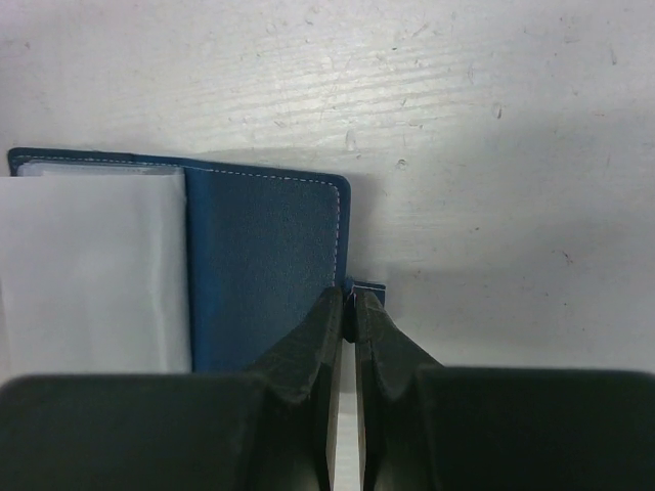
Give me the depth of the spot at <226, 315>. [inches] 8in
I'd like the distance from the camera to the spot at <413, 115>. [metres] 0.16m
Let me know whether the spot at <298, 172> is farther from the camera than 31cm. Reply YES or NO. NO
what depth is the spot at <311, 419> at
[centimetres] 7cm
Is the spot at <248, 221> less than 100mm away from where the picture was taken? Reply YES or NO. NO
